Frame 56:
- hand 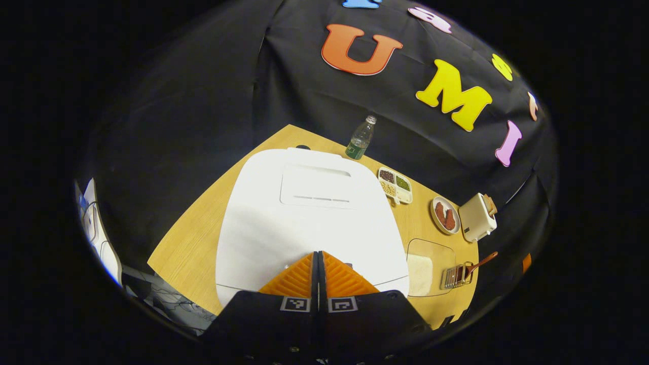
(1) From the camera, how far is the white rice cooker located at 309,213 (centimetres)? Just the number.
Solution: 19.9
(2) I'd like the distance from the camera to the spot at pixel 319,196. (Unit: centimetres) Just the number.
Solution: 22.2
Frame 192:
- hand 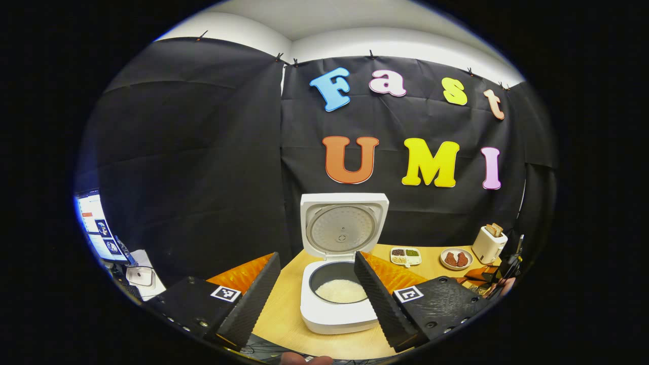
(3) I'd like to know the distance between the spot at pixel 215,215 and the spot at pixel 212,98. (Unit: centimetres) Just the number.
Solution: 64.1
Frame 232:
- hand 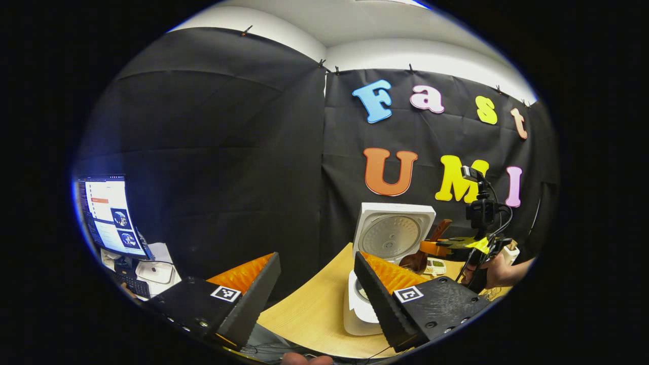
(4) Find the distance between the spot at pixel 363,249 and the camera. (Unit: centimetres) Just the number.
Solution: 43.2
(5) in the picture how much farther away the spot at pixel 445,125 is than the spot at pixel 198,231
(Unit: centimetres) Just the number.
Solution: 14.0
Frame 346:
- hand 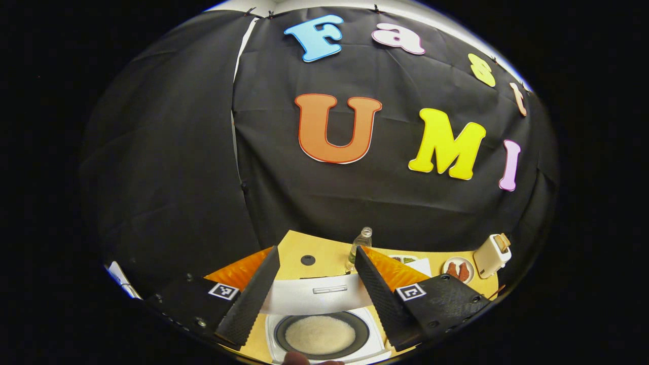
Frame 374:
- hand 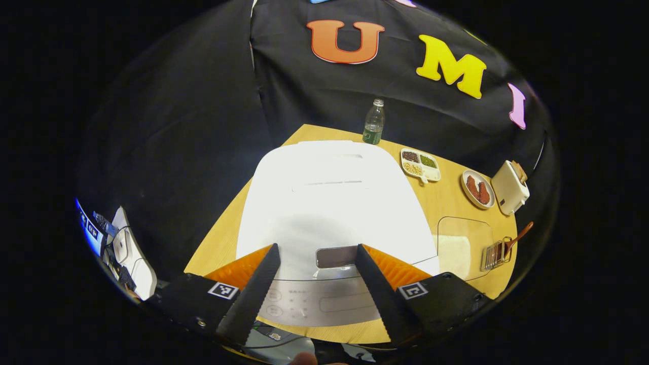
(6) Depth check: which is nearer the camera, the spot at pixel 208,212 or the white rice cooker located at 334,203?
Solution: white rice cooker located at 334,203
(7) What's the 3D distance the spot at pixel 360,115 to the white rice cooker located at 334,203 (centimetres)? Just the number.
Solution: 55.7
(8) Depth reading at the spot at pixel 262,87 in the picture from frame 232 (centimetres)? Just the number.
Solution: 62.5
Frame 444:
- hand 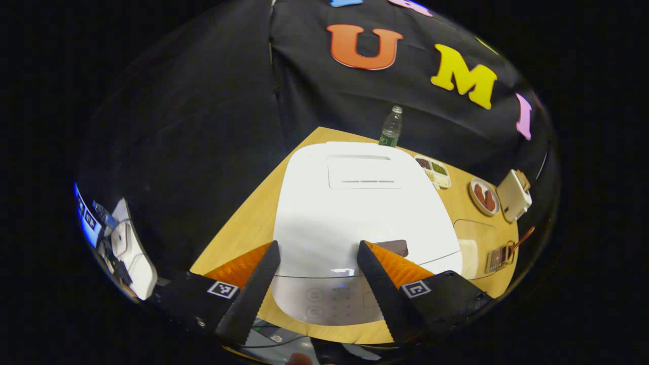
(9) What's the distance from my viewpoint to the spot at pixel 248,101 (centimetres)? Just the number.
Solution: 55.6
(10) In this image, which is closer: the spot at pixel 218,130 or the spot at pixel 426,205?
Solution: spot at pixel 426,205
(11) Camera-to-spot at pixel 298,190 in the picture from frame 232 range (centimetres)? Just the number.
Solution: 87.1
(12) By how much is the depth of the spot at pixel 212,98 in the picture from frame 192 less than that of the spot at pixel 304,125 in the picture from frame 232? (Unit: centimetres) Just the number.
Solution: 31.7
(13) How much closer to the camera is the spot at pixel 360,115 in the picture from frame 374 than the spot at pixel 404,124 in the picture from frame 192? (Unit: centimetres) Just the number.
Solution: 10.5
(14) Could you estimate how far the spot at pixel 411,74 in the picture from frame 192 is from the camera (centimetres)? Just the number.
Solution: 62.6
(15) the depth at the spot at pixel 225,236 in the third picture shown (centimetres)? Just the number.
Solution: 60.6
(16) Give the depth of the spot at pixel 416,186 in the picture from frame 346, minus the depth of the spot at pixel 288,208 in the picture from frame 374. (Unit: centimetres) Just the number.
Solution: 36.6
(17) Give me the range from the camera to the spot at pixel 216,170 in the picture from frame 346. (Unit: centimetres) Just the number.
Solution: 53.2
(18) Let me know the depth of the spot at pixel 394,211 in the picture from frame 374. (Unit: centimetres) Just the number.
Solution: 18.5
